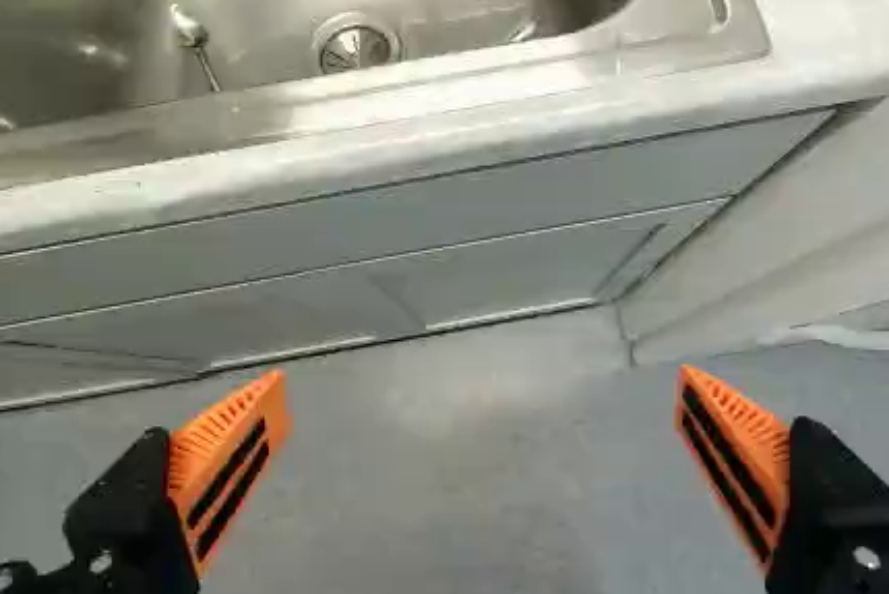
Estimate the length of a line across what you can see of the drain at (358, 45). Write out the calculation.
Physical size ≈ 8.7 cm
Edges: (319, 52), (395, 40)
Size in the image = √((395 − 319)² + (52 − 40)²) = 77 px
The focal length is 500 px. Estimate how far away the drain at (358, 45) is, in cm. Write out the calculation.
Depth = focal length × physical size / size in the image = 500 × 8.7 / 77 = 56.5 cm
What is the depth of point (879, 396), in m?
1.076
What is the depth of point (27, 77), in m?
0.399
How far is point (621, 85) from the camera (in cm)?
30.9
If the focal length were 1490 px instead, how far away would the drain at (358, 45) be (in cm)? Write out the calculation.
Depth = focal length × physical size / size in the image = 1490 × 8.7 / 77 = 168.4 cm
